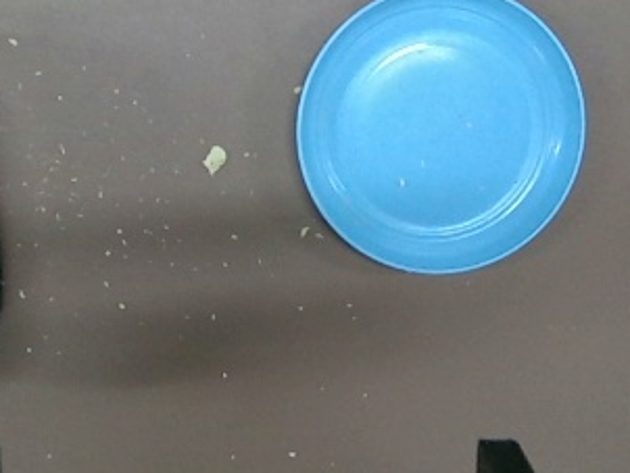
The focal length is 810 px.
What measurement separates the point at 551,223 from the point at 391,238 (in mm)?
120

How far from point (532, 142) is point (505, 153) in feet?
0.066

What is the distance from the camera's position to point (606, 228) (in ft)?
1.948

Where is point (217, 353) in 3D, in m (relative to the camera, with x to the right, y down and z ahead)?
(-0.070, 0.082, 0.590)

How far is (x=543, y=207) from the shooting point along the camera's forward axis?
567 mm

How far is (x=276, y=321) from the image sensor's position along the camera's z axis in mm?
588

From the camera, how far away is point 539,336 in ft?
1.995

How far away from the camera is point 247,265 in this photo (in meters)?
0.577

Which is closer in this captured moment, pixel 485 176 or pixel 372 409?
pixel 485 176

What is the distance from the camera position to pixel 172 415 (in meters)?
0.597

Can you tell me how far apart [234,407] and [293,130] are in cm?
20.6

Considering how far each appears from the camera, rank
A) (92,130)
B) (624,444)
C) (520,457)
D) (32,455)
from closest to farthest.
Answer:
(520,457) < (92,130) < (32,455) < (624,444)

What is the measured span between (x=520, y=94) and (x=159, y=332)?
0.304 meters

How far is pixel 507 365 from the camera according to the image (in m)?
0.611

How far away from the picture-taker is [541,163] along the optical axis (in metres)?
0.565

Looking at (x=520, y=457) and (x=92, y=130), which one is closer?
(x=520, y=457)

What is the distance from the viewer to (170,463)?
1.985 ft

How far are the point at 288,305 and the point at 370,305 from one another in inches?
2.31

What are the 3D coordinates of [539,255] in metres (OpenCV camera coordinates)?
(0.162, 0.012, 0.594)

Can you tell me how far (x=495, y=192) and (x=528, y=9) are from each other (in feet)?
0.428

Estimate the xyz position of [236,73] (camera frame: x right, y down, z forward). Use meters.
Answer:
(-0.054, -0.112, 0.547)

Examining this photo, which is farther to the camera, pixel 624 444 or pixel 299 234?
pixel 624 444

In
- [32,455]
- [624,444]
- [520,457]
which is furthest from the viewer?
[624,444]
